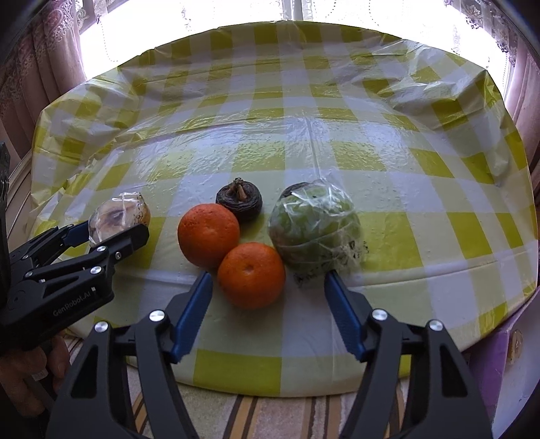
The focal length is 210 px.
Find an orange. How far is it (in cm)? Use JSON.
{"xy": [252, 270], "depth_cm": 11.1}
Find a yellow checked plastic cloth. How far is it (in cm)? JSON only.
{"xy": [411, 127], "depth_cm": 25.7}
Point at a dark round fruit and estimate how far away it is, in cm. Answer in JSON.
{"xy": [240, 197], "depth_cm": 15.8}
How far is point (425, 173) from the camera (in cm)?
19.1
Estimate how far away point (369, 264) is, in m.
0.139
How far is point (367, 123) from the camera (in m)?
0.259
